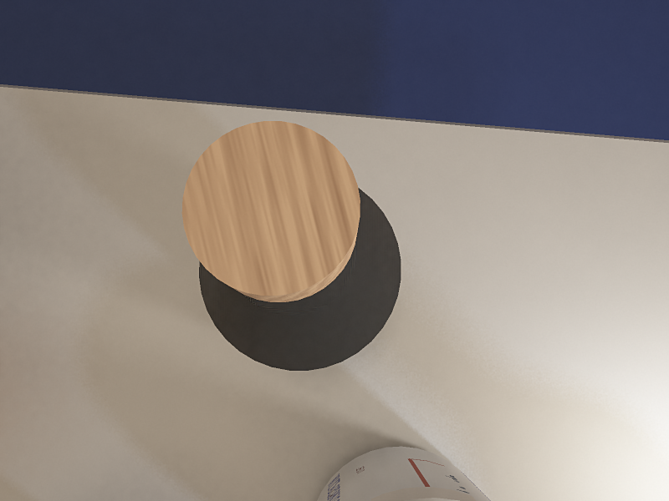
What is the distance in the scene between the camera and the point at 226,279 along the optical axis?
11.9 centimetres

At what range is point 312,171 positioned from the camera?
122 millimetres

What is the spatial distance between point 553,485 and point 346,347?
187mm

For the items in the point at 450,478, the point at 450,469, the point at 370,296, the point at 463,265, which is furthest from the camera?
the point at 463,265

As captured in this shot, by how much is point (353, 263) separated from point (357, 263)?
0.045ft

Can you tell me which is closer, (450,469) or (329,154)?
(329,154)

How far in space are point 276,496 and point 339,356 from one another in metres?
0.16

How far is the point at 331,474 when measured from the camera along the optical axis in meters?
0.34

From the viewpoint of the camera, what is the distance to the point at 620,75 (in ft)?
3.49

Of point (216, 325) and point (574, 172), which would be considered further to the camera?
point (574, 172)

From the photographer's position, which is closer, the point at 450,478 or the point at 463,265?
the point at 450,478

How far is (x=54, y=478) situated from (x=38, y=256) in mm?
106

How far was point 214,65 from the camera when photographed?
1.07 m

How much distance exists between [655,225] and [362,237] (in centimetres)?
23.0

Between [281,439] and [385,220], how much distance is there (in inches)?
6.58

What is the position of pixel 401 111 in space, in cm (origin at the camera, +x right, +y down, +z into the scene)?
(9.9, -20.5, 105.8)

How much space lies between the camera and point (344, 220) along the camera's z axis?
0.12 m

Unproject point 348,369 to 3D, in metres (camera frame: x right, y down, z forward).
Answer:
(0.007, 0.057, 0.345)

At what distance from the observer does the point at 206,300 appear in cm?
20.8

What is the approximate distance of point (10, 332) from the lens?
34.8 cm

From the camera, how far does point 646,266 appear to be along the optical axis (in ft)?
1.15

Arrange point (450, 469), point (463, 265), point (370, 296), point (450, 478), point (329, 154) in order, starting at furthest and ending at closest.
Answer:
point (463, 265), point (450, 469), point (450, 478), point (370, 296), point (329, 154)

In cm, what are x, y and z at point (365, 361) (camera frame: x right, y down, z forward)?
(1.5, 5.3, 34.6)
